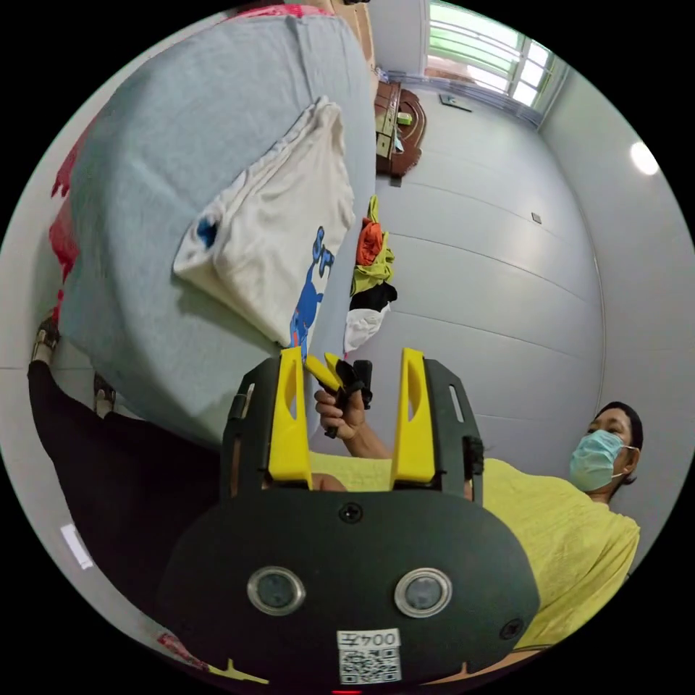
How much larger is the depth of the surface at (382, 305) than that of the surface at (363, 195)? Relative to the camera, the surface at (382, 305) is deeper than the surface at (363, 195) by 33.3 centimeters.
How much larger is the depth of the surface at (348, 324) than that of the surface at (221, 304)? Relative to the camera, the surface at (348, 324) is deeper than the surface at (221, 304) by 88.1 centimeters.
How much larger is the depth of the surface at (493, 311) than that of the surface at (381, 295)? Relative to the camera, the surface at (493, 311) is deeper than the surface at (381, 295) by 43.9 centimeters.
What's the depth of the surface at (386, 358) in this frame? The camera depth at the surface at (386, 358) is 167.5 centimeters.
